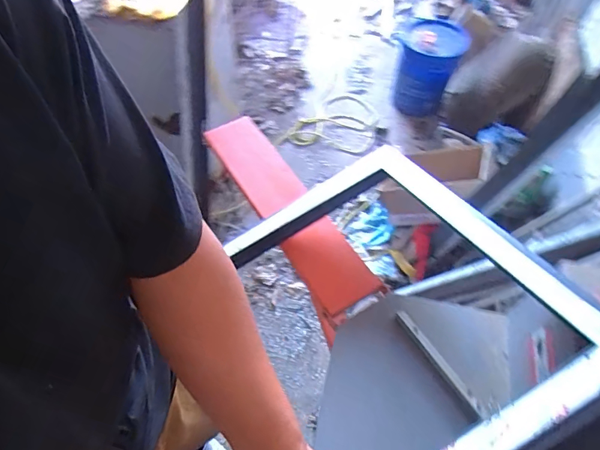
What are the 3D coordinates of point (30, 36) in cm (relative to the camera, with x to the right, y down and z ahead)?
(-13.2, -9.2, 20.8)

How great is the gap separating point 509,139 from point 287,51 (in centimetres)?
137.8

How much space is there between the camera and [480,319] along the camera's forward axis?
77.2 cm

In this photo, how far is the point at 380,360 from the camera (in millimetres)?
766

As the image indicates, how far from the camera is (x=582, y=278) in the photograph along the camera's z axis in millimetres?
612

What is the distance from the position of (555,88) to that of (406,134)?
66.2 cm

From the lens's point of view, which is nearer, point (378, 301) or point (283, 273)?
point (378, 301)

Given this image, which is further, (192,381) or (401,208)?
(401,208)

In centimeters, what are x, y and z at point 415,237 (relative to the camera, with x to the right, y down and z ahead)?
(46.0, 5.1, 169.7)

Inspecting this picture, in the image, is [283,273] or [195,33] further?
[283,273]

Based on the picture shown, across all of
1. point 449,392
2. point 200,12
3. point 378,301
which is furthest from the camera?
point 200,12

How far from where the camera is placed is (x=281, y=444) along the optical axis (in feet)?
1.254

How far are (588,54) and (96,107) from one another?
1938mm

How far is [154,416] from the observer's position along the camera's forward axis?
0.511 metres

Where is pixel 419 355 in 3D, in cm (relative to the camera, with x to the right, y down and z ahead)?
(20.8, 22.8, 74.3)

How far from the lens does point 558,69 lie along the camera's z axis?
1780 millimetres

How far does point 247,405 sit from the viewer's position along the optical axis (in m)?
0.381

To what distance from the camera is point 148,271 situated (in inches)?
14.91

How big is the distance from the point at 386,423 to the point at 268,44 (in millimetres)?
2280

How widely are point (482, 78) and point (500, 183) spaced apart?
960 millimetres

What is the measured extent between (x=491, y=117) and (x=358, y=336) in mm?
1640

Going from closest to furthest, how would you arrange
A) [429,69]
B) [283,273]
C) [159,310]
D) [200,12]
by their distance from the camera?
[159,310], [200,12], [283,273], [429,69]

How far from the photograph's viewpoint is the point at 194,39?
1394mm
